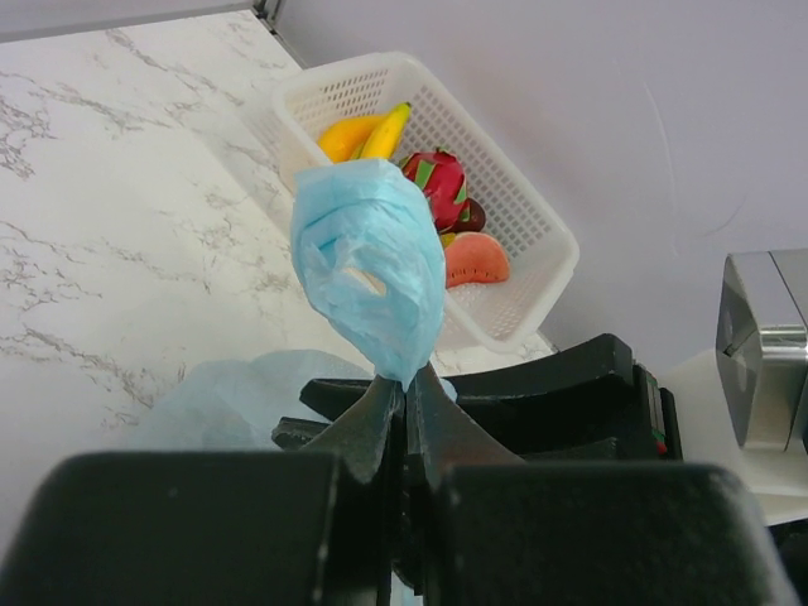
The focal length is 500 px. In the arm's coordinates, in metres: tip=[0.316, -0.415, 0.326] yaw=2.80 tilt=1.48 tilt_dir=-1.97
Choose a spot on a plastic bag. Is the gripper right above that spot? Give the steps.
Plastic bag: pixel (369, 261)
Spot straight below the gripper: (208, 524)
Offset right in the image ≈ -0.029 m, after correcting for the viewing angle (in raw pixels, the point is right of the landing spot)
Offset up in the image ≈ 0.004 m
Image right, in the arm's axes = (cos(yaw), sin(yaw)) = (cos(2.80), sin(2.80)) = (-0.942, 0.335)
Image up, in the arm's axes = (-sin(yaw), cos(yaw)) = (-0.335, -0.942)
Move = offset right · image right + offset up · image up = -0.029 · (-0.942, 0.335) + 0.004 · (-0.335, -0.942) = (0.026, -0.013) m
Target = tip + move = (0.316, -0.415) + (0.026, -0.013) = (0.342, -0.428) m
Distance to move = √(0.026² + (-0.013)²) = 0.029 m
Lined up (within 0.02 m)? 0.029 ≥ 0.02, so no
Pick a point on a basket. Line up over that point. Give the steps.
Basket: pixel (495, 316)
Spot straight below the gripper: (208, 524)
Offset right in the image ≈ 0.263 m
Offset up in the image ≈ 0.240 m
Image right, in the arm's axes = (cos(yaw), sin(yaw)) = (cos(2.80), sin(2.80)) = (-0.942, 0.335)
Image up, in the arm's axes = (-sin(yaw), cos(yaw)) = (-0.335, -0.942)
Move = offset right · image right + offset up · image up = 0.263 · (-0.942, 0.335) + 0.240 · (-0.335, -0.942) = (-0.328, -0.138) m
Target = tip + move = (0.316, -0.415) + (-0.328, -0.138) = (-0.012, -0.553) m
Distance to move = √((-0.328)² + (-0.138)²) = 0.356 m
Lined up before the move (within 0.02 m)? 0.356 ≥ 0.02, so no
